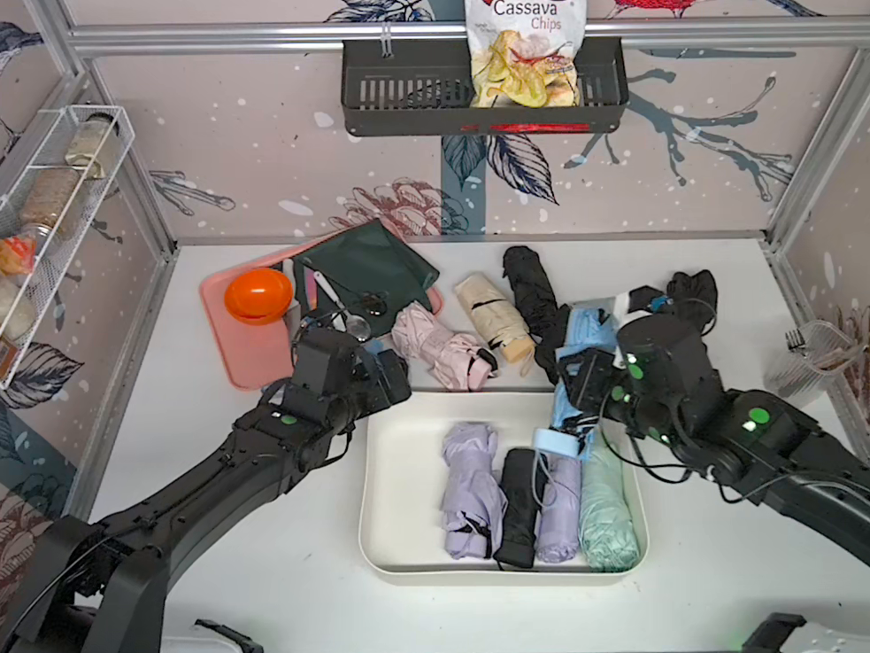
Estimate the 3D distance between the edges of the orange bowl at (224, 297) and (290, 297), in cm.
10.8
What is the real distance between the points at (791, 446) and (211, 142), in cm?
98.6
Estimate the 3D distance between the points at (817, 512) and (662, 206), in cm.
83.8
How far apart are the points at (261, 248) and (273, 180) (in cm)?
13.6
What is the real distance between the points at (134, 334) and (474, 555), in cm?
73.1
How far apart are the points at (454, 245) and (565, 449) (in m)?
0.594
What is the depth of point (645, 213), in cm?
125.4
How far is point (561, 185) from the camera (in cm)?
121.4
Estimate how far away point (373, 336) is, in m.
1.083
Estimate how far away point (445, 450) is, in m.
0.925
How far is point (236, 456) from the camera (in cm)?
57.4
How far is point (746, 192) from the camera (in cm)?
122.8
